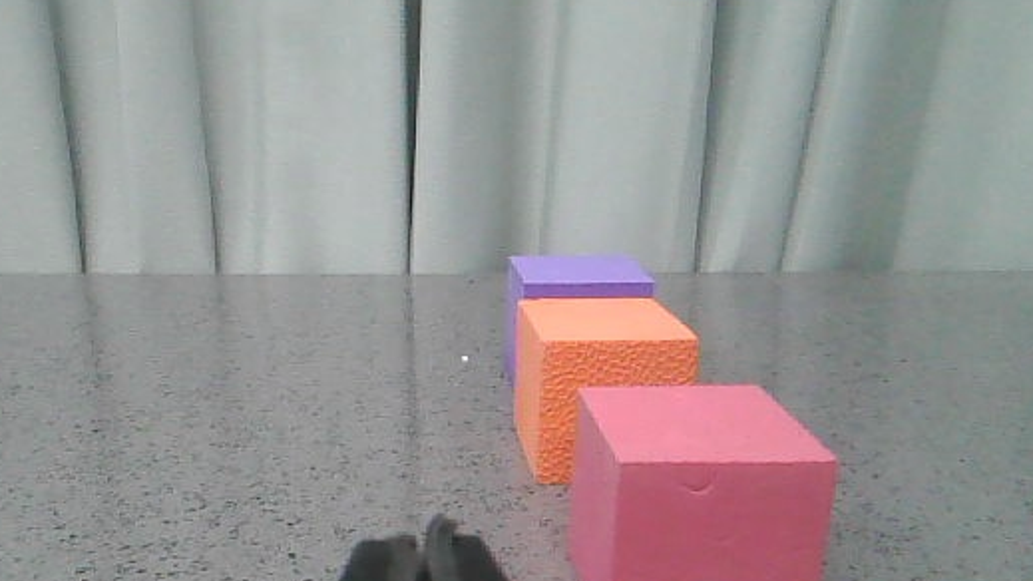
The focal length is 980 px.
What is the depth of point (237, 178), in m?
0.69
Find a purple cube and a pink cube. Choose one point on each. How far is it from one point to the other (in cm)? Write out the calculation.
Purple cube: at (550, 275), depth ~ 46.9 cm
Pink cube: at (701, 488), depth ~ 27.1 cm
Gap in the image plane ~ 8.1 cm
Depth gap = 46.9 - 27.1 = 19.8 cm
Distance = sqrt(gap in the image plane**2 + depth gap**2) = sqrt(8.1**2 + 19.8**2) = 21.4 cm
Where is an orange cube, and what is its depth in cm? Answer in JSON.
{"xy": [578, 341], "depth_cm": 37.4}
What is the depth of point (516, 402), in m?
0.44
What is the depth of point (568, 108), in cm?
68.0
